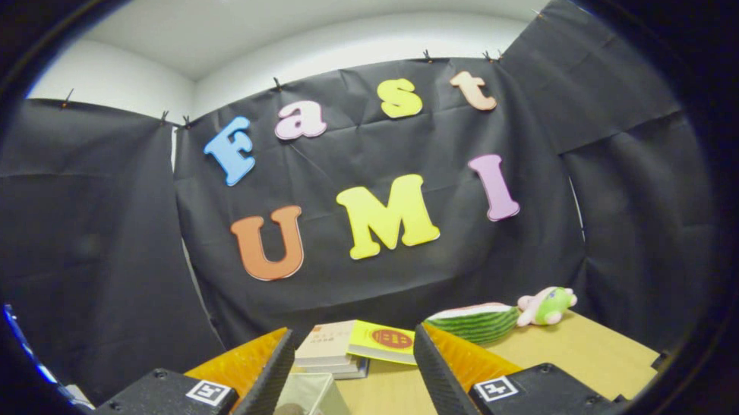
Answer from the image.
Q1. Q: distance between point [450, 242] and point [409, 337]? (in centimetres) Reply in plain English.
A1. roughly 44.7 cm

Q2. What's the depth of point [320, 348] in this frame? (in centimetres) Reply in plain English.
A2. 58.4 cm or so.

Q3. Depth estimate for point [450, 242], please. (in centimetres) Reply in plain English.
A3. 92.1 cm.

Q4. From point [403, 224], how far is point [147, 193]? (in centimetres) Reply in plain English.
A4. Looks like 120.3 cm.

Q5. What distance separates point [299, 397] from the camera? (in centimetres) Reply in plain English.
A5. 35.1 cm from the camera.

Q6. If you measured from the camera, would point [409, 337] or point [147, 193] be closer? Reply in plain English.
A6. Point [409, 337] is nearer the lens.

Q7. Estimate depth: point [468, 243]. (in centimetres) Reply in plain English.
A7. Maybe 90.8 cm.

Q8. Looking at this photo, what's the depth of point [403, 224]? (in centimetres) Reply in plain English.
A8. Close to 95.5 cm.

